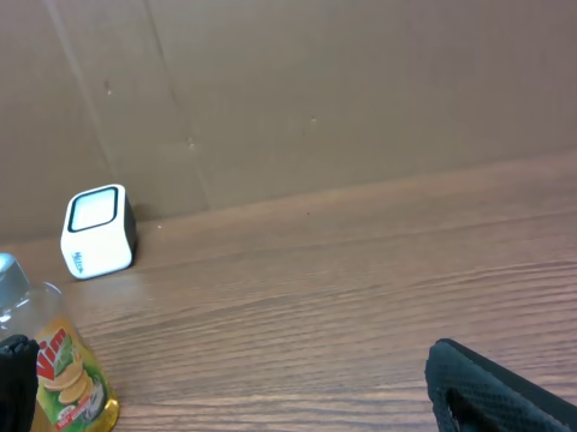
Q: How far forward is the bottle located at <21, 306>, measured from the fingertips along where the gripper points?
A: Around 0.135 m forward.
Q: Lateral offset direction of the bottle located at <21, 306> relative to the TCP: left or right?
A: Left, judging by the image.
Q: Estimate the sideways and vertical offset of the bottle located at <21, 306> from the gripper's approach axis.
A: Move 0.146 m left and 0.090 m down.
